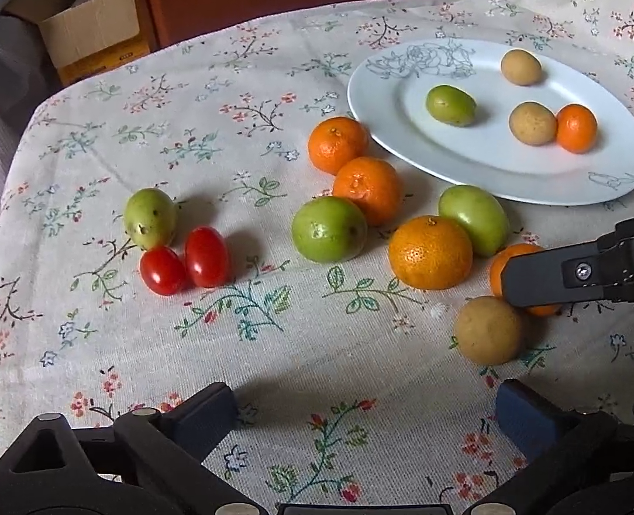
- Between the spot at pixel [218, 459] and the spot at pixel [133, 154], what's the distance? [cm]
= 21.1
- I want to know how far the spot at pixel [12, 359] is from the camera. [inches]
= 6.8
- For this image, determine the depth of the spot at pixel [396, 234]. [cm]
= 17.6
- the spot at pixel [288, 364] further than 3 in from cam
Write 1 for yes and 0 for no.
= 1
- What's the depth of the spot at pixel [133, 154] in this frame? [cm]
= 27.2
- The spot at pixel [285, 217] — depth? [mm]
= 219
